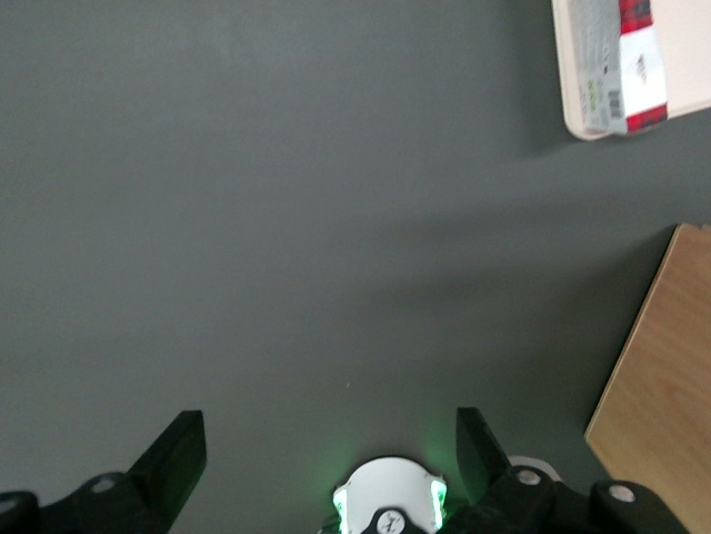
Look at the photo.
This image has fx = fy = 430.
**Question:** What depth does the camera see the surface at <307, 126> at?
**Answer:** 52.2 cm

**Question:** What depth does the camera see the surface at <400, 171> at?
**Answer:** 54.2 cm

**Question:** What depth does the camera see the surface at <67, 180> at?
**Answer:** 54.4 cm

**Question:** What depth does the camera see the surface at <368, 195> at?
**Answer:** 55.3 cm

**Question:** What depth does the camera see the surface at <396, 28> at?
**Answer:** 48.5 cm

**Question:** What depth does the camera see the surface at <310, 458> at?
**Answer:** 70.8 cm

